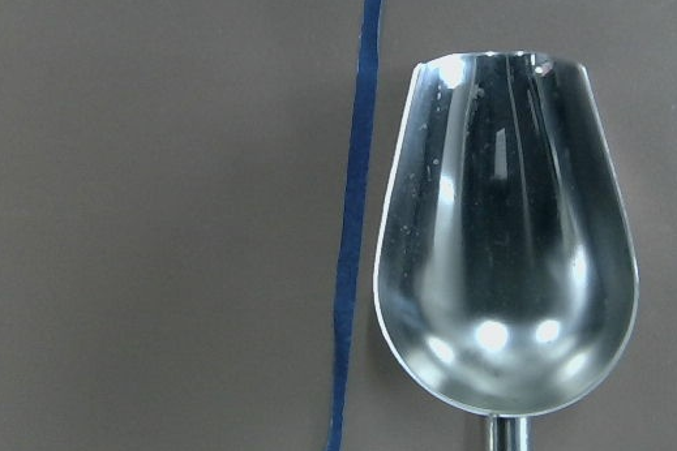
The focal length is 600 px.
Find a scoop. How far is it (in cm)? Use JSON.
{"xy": [505, 278], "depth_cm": 25.1}
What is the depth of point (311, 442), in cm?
27.4
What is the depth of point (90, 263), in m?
0.285
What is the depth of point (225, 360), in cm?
27.9
